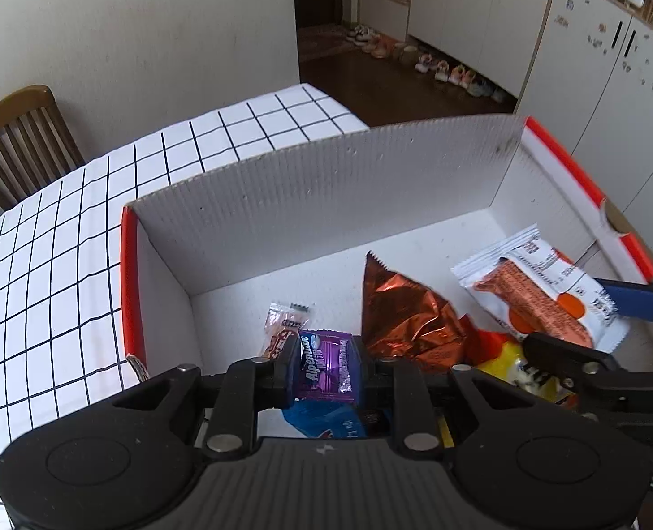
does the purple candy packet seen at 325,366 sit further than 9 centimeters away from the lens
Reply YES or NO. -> YES
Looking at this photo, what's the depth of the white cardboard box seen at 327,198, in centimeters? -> About 20.9 centimeters
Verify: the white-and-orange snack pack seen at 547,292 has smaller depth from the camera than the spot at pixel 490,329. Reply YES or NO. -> YES
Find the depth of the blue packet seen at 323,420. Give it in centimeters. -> About 16.4 centimeters
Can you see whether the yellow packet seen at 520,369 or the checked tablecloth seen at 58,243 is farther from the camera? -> The checked tablecloth
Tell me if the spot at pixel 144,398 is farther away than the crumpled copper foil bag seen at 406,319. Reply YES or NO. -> NO
